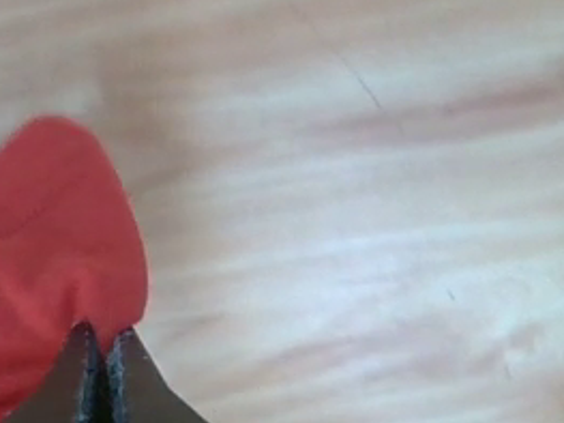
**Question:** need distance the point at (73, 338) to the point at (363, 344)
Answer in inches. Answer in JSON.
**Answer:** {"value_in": 9.8}

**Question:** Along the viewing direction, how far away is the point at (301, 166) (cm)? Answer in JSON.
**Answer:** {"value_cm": 36.3}

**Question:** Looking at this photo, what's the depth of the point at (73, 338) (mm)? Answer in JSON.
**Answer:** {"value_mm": 134}

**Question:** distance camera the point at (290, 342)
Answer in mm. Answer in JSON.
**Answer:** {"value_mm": 370}

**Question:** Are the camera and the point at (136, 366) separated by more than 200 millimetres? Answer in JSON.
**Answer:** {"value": false}

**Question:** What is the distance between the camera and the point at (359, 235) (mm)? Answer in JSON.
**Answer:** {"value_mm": 367}

